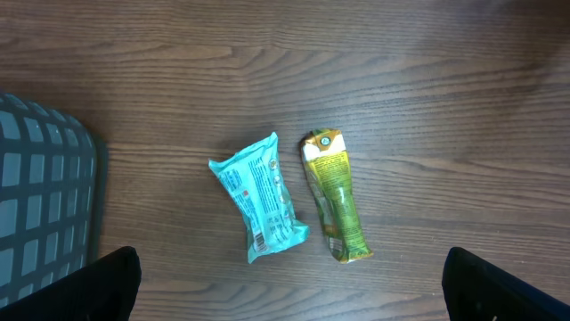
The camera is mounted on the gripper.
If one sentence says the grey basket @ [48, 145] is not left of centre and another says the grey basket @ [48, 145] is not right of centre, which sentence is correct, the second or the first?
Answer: The second
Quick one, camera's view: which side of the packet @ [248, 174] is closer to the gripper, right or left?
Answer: Right
